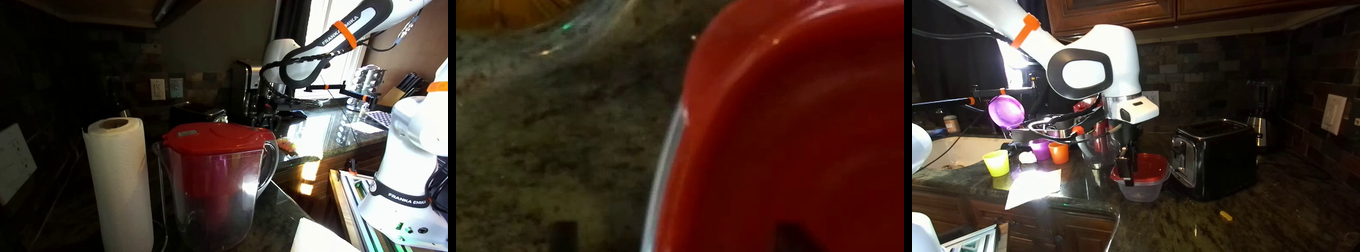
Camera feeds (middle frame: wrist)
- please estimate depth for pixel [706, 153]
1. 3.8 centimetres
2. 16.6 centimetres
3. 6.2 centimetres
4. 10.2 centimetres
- 2.
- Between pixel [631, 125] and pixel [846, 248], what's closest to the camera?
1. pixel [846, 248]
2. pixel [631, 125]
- 1.
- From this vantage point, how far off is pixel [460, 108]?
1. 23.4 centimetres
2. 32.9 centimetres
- 1.
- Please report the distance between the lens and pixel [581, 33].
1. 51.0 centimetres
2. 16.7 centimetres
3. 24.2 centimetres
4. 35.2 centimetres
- 3.
